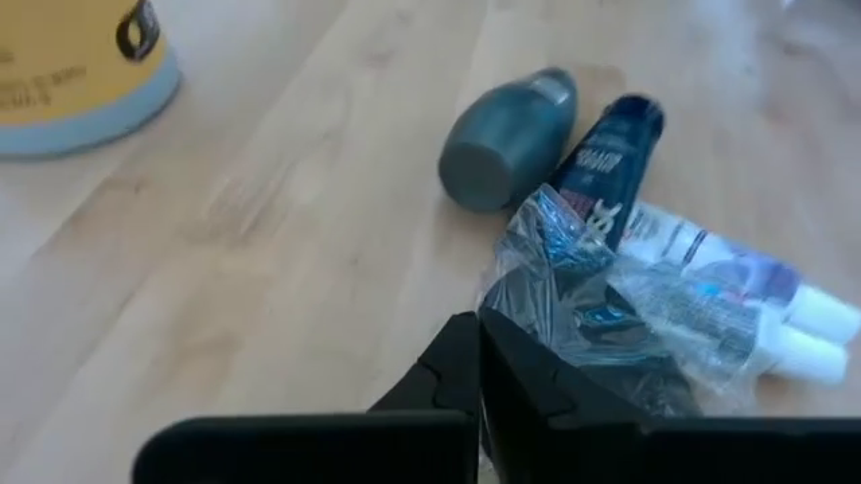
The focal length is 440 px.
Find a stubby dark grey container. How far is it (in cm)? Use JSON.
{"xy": [506, 141], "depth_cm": 16.4}
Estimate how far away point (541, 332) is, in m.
0.156
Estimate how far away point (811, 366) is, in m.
0.145
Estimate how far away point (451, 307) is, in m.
0.169
